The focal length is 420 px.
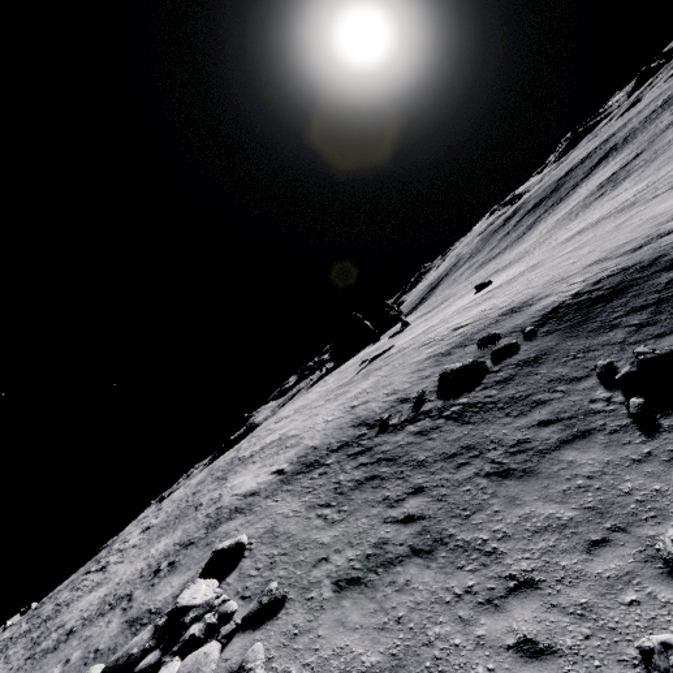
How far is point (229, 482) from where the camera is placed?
22.7 metres

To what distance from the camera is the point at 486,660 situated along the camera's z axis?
5847 mm

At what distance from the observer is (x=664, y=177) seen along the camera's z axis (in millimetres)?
30539

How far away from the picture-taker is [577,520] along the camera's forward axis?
23.8ft

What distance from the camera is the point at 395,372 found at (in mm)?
22311

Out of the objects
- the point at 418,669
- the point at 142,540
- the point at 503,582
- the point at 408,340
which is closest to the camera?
the point at 418,669

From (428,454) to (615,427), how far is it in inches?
190

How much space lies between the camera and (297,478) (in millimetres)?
16201

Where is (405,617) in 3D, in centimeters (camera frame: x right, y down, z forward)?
(121, 492, 726)

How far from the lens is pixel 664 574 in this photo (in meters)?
5.65

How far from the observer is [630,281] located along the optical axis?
49.7 feet

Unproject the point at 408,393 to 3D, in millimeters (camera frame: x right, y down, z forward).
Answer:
(3116, 2502, 17981)

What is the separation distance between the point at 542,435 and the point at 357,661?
6353mm

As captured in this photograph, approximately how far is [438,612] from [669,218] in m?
21.2

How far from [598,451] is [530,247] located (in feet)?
161

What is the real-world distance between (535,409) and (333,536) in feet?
20.9

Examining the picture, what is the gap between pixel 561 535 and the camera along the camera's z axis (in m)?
7.13

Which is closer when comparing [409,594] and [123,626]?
[409,594]

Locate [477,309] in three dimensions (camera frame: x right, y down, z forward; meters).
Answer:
(8.66, -1.64, 25.51)

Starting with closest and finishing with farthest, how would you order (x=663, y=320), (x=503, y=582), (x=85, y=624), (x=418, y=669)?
(x=418, y=669) → (x=503, y=582) → (x=663, y=320) → (x=85, y=624)

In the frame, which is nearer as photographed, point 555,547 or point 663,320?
point 555,547

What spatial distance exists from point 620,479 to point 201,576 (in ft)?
37.0
